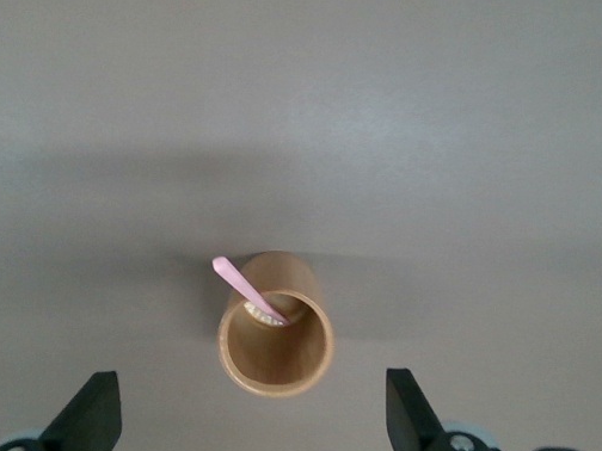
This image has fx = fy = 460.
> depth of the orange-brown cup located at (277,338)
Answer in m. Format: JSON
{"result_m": 0.416}
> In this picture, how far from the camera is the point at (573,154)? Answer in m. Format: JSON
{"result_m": 0.438}
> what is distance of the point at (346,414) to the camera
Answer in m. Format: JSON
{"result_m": 0.472}
